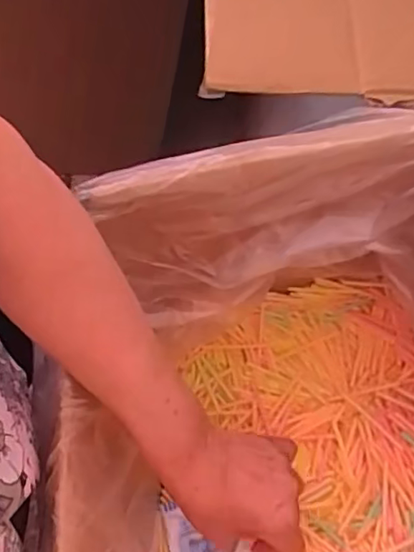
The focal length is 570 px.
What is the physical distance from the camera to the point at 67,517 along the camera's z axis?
0.314 m

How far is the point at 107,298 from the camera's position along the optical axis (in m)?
0.312

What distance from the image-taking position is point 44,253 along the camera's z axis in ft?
0.941

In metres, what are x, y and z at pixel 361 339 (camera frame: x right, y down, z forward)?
(0.134, 0.060, 0.536)

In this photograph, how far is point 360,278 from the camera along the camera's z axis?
0.530 metres

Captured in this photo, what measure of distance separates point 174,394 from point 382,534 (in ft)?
0.747

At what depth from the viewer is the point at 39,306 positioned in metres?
0.301

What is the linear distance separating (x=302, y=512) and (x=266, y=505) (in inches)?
5.00

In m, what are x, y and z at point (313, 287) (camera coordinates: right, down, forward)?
(0.094, 0.013, 0.544)

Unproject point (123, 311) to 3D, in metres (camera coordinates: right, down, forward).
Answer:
(-0.049, 0.021, 0.321)

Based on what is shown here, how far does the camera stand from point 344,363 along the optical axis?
531mm

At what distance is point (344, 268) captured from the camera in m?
0.477

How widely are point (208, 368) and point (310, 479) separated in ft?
0.423

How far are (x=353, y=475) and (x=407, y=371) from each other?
0.100m

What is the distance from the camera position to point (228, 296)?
434 millimetres

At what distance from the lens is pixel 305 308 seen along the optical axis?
0.549 meters
